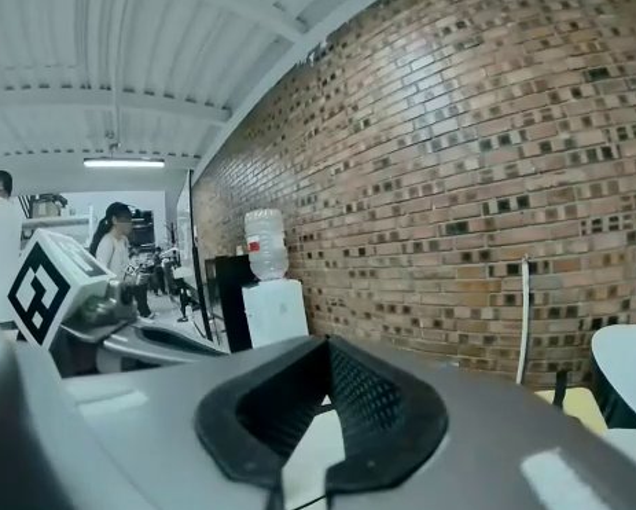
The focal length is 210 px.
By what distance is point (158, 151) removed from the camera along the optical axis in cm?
284.8

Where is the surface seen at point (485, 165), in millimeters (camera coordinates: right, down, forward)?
(633, -327, 602)

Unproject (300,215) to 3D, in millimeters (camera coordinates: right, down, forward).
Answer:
(-123, -271, 1398)

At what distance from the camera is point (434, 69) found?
0.63 meters

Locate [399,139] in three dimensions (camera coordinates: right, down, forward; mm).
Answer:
(372, -529, 828)

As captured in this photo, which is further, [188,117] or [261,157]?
[188,117]

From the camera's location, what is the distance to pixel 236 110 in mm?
1980

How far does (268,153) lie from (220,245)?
5.089 feet

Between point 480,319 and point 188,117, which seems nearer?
point 480,319

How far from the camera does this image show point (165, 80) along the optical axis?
1456 millimetres

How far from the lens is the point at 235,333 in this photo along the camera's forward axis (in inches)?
63.37

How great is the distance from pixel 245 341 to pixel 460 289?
1.59m

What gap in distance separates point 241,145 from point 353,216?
162.5 cm

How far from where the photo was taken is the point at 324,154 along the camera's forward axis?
45.54 inches

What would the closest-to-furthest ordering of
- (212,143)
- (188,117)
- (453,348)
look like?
(453,348) < (188,117) < (212,143)

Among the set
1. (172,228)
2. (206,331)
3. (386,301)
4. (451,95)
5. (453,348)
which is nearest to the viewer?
(451,95)

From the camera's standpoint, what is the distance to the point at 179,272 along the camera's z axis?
2111 millimetres

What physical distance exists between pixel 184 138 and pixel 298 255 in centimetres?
293.5

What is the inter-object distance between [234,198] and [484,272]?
7.488 ft

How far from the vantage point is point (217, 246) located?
2.73 meters

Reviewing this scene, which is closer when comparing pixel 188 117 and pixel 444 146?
pixel 444 146

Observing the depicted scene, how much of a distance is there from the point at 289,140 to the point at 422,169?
100.9 cm

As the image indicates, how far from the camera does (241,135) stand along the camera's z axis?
1.93 metres
